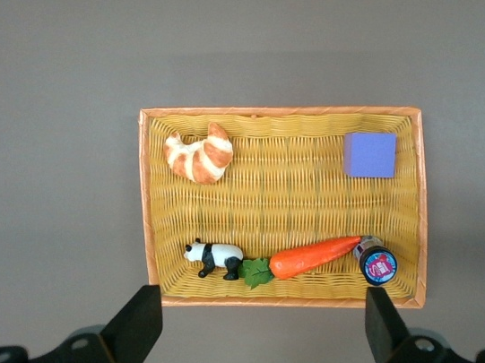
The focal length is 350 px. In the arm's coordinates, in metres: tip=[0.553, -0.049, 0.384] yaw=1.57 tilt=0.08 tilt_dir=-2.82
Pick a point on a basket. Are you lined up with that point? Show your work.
Basket: at (285, 194)
Going straight down, the gripper lands at: (285, 212)
Error right in the image ≈ 0.001 m
Error up in the image ≈ 0.026 m
Image right, in the arm's axes = (cos(yaw), sin(yaw)) = (cos(1.57), sin(1.57)) = (0.001, 1.000)
Image up, in the arm's axes = (-sin(yaw), cos(yaw)) = (-1.000, 0.001)
Move = error right × image right + error up × image up = 0.001 × (0.001, 1.000) + 0.026 × (-1.000, 0.001) = (-0.026, 0.001) m
New position = tip + move = (0.553, -0.049) + (-0.026, 0.001) = (0.527, -0.048) m
Distance to move = √((-0.026)² + 0.001²) = 0.026 m
Lined up (within 0.02 m)? 0.026 ≥ 0.02, so no
